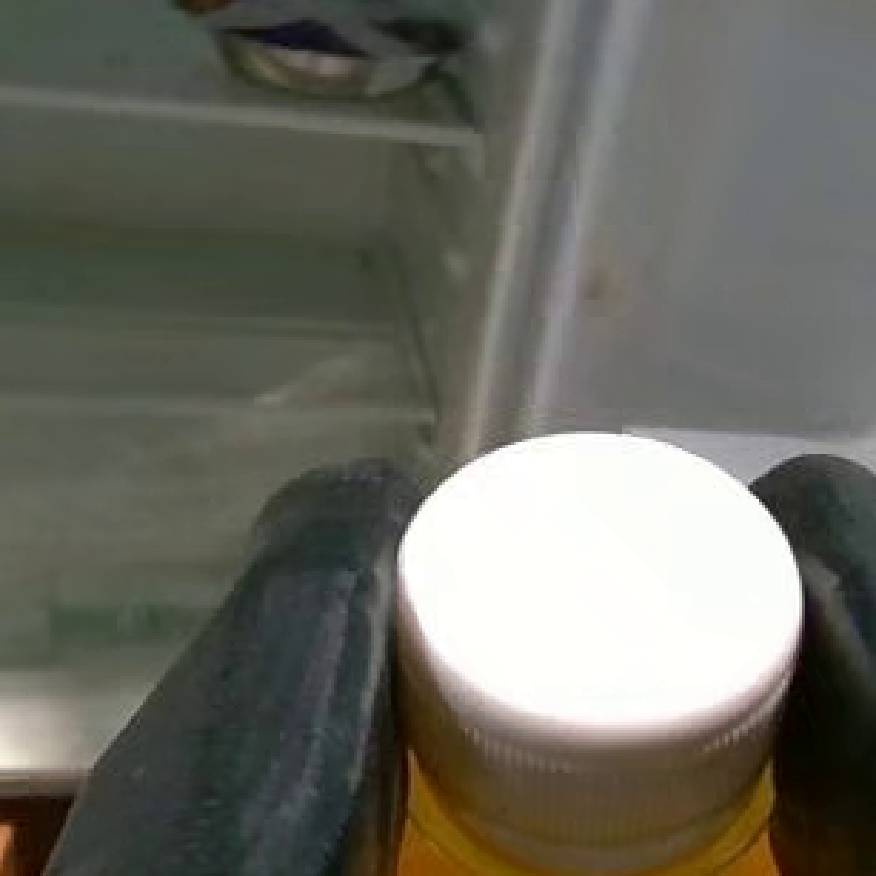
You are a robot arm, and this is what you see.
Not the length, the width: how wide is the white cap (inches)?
1 in
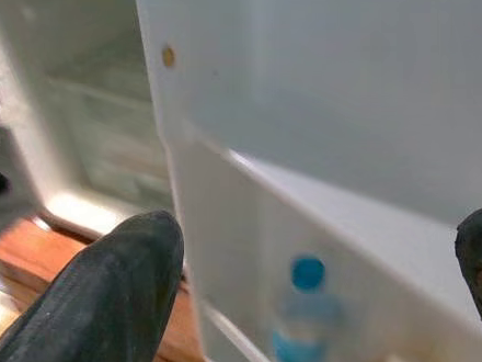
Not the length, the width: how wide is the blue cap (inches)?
1 in
